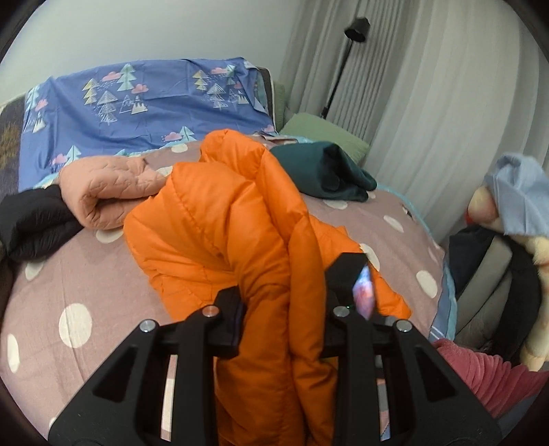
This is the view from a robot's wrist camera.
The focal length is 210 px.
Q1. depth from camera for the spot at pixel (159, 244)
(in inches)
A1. About 4.4 in

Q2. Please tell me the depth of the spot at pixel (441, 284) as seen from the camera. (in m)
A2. About 0.387 m

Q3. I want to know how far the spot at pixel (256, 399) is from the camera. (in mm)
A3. About 61 mm

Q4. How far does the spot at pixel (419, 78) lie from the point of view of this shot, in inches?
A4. About 28.9 in

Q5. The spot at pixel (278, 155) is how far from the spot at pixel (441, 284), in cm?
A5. About 58.8 cm

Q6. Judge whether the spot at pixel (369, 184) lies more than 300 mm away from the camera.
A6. Yes

